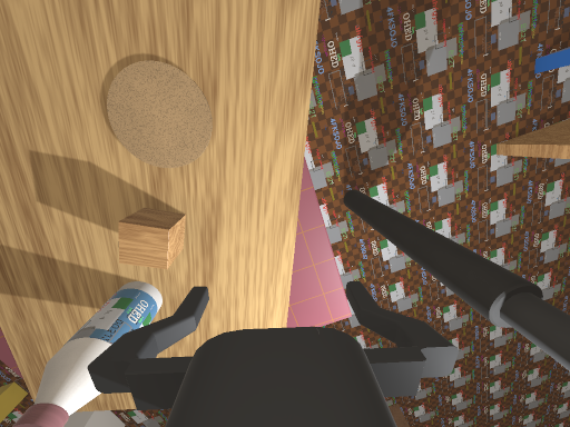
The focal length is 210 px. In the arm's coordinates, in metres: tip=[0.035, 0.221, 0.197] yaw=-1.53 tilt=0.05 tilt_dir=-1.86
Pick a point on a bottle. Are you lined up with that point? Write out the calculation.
Bottle: at (82, 348)
Where the gripper would land: (271, 213)
Offset right in the image ≈ -0.180 m
Offset up in the image ≈ -0.092 m
Image right, in the arm's axes = (cos(yaw), sin(yaw)) = (cos(-1.53), sin(-1.53)) = (0.041, -0.999)
Image up, in the arm's axes = (-sin(yaw), cos(yaw)) = (0.999, 0.041)
Move = offset right × image right + offset up × image up = -0.180 × (0.041, -0.999) + (-0.092) × (0.999, 0.041) = (-0.099, 0.176) m
Target = tip + move = (0.035, 0.221) + (-0.099, 0.176) = (-0.064, 0.397) m
Distance to move = √((-0.099)² + 0.176²) = 0.202 m
Lined up (within 0.02 m)? 0.202 ≥ 0.02, so no
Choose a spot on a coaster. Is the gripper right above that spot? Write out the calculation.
Coaster: at (159, 113)
Where the gripper would land: (271, 213)
Offset right in the image ≈ -0.114 m
Offset up in the image ≈ 0.117 m
Image right, in the arm's axes = (cos(yaw), sin(yaw)) = (cos(-1.53), sin(-1.53)) = (0.041, -0.999)
Image up, in the arm's axes = (-sin(yaw), cos(yaw)) = (0.999, 0.041)
Move = offset right × image right + offset up × image up = -0.114 × (0.041, -0.999) + 0.117 × (0.999, 0.041) = (0.112, 0.119) m
Target = tip + move = (0.035, 0.221) + (0.112, 0.119) = (0.147, 0.340) m
Distance to move = √(0.112² + 0.119²) = 0.163 m
Lined up (within 0.02 m)? 0.163 ≥ 0.02, so no
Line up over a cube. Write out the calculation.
Cube: at (150, 238)
Where the gripper would land: (271, 213)
Offset right in the image ≈ -0.126 m
Offset up in the image ≈ -0.006 m
Image right, in the arm's axes = (cos(yaw), sin(yaw)) = (cos(-1.53), sin(-1.53)) = (0.041, -0.999)
Image up, in the arm's axes = (-sin(yaw), cos(yaw)) = (0.999, 0.041)
Move = offset right × image right + offset up × image up = -0.126 × (0.041, -0.999) + (-0.006) × (0.999, 0.041) = (-0.011, 0.126) m
Target = tip + move = (0.035, 0.221) + (-0.011, 0.126) = (0.024, 0.347) m
Distance to move = √((-0.011)² + 0.126²) = 0.126 m
Lined up to begin with (within 0.02 m)? 0.126 ≥ 0.02, so no
